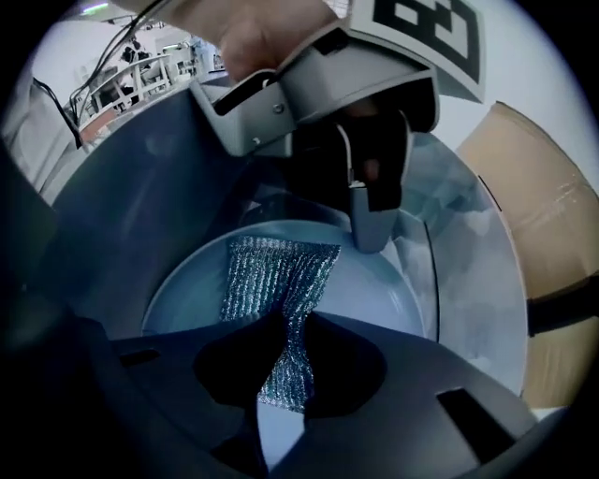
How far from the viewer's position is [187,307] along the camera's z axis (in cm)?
9.1

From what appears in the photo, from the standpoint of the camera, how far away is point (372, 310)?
0.134m

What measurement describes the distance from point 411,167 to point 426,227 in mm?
135

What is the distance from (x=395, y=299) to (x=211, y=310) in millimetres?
192

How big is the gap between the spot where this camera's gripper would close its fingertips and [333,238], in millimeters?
69

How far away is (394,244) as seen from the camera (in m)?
0.185

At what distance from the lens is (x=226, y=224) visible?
0.139 metres

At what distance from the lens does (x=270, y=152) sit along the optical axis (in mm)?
73

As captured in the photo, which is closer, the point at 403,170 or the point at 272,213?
the point at 403,170

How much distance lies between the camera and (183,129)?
6.6 cm

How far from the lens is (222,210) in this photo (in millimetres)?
143

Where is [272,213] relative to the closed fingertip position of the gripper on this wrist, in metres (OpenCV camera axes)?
(-0.022, -0.081, 0.052)

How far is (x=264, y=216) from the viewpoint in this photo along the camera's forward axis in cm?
15.5

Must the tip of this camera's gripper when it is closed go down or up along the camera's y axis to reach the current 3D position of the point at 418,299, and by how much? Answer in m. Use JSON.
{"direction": "down", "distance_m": 0.034}

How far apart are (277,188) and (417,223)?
0.262 metres

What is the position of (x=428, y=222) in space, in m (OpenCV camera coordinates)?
(0.250, -0.032, 0.217)

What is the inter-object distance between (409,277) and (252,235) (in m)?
0.211

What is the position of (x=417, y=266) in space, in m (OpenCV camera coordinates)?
(0.185, 0.043, 0.181)

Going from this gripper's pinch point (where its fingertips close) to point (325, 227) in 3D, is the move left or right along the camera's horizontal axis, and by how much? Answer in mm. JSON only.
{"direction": "right", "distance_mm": 30}

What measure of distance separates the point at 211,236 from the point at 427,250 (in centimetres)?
32.4

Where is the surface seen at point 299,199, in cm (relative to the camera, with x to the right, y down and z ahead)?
(0.2, -4.9, 17.5)

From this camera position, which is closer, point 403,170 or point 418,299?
point 403,170

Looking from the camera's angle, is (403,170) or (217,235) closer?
(403,170)

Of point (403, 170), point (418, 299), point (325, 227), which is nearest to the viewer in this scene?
point (403, 170)

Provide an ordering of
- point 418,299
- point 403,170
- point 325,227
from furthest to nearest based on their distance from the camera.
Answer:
point 418,299, point 325,227, point 403,170

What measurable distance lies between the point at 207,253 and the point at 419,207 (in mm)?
315

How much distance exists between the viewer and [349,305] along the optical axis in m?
0.132
